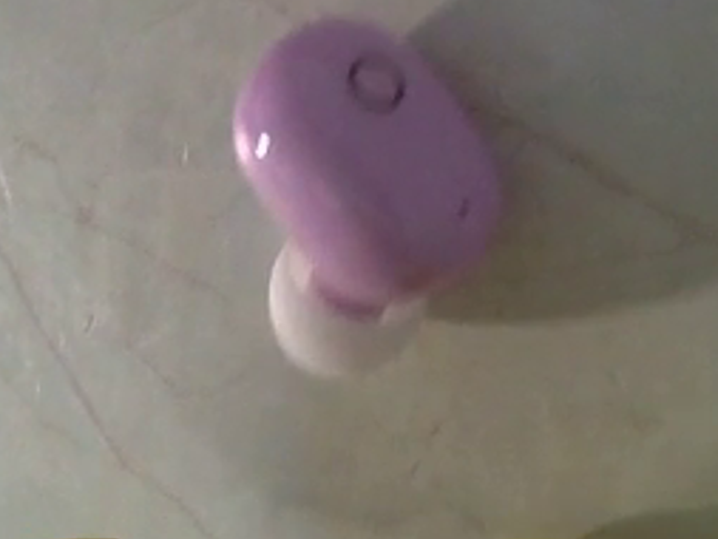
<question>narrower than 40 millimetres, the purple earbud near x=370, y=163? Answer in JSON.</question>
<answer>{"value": true}</answer>
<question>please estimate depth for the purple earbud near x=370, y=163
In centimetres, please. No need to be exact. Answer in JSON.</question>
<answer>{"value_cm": 8}</answer>
